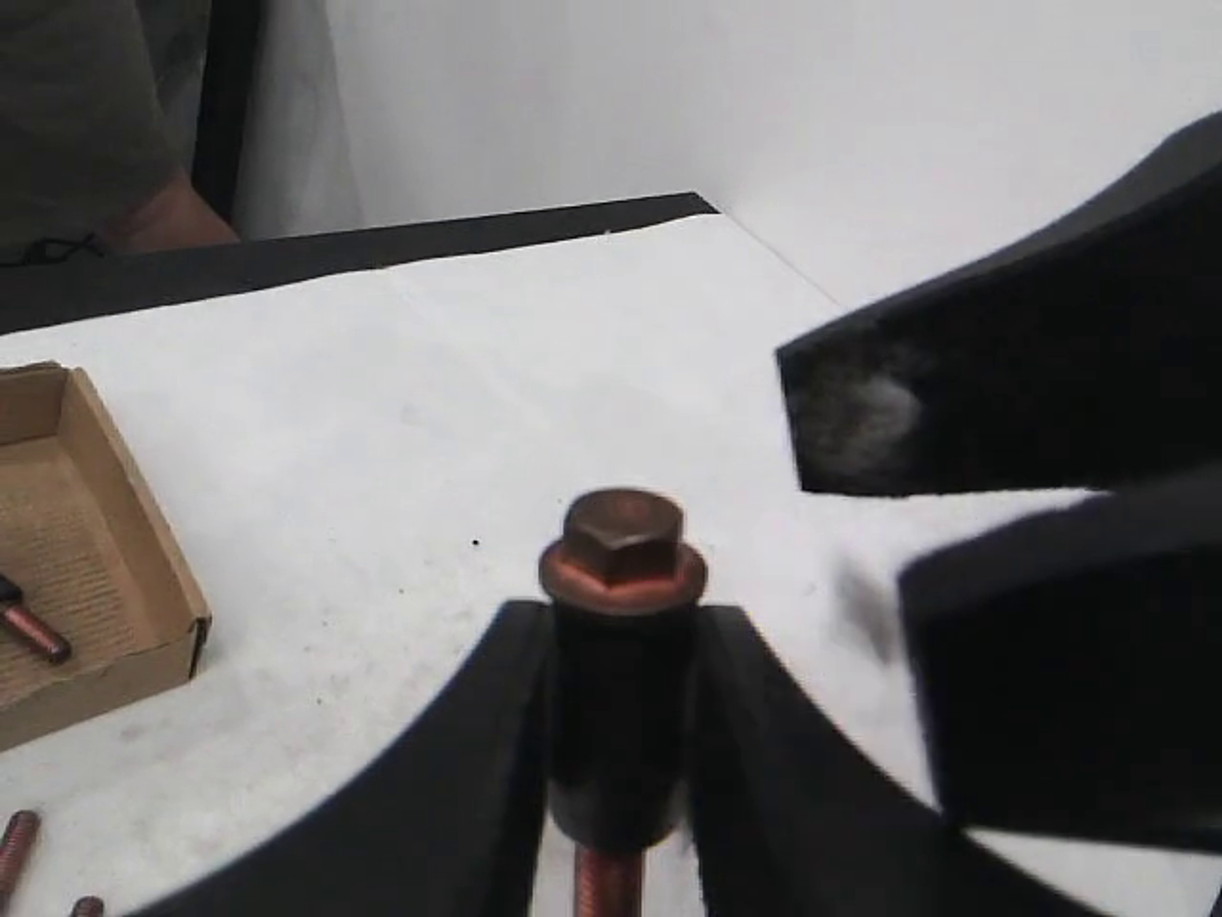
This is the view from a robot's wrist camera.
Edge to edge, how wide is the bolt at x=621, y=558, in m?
0.018 m, roughly.
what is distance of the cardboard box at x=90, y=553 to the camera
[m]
Its depth is about 0.404 m.
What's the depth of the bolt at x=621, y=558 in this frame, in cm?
Roughly 10.7 cm from the viewpoint.
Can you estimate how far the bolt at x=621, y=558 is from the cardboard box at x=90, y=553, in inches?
Straight line: 14.7 in.
